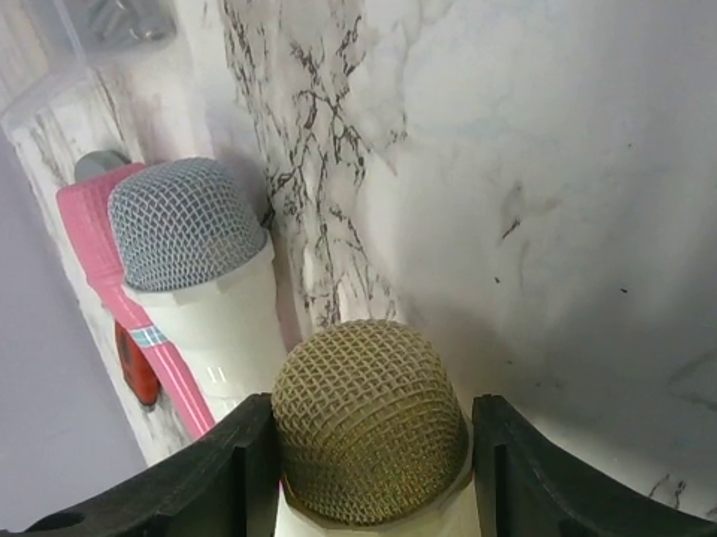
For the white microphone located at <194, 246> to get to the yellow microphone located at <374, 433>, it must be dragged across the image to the right.
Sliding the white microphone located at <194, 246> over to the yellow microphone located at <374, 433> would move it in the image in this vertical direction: down.
